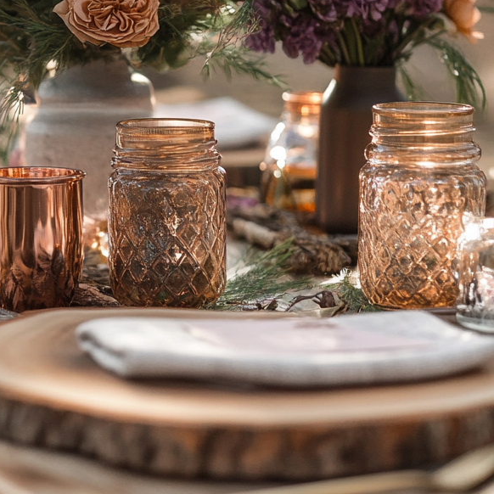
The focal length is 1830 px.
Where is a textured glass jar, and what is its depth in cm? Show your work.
Position in the image: (417, 201)
Edges: (403, 308), (430, 103)
Apparent size = sqrt((430 - 403)**2 + (308 - 103)**2) = 207 px
Real size ~ 13.4 cm
Depth = focal length * real size / apparent size = 1830 * 13.4 / 207 = 118.5 cm
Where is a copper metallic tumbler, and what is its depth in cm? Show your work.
Position in the image: (30, 235)
Edges: (30, 167), (30, 308)
Apparent size = 308 - 167 = 141 px
Real size ~ 9.1 cm
Depth = focal length * real size / apparent size = 1830 * 9.1 / 141 = 118.1 cm
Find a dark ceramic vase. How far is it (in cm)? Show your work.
Position in the image: (348, 141)
Edges: (328, 232), (363, 68)
Apparent size = sqrt((363 - 328)**2 + (232 - 68)**2) = 168 px
Real size ~ 12.9 cm
Depth = focal length * real size / apparent size = 1830 * 12.9 / 168 = 140.5 cm
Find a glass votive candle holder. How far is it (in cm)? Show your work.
Position in the image: (165, 215)
Edges: (165, 119), (168, 304)
Apparent size = sqrt((168 - 165)**2 + (304 - 119)**2) = 185 px
Real size ~ 12.0 cm
Depth = focal length * real size / apparent size = 1830 * 12.0 / 185 = 118.7 cm
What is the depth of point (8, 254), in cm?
116.7
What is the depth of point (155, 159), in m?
1.184
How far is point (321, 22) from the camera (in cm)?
135.7
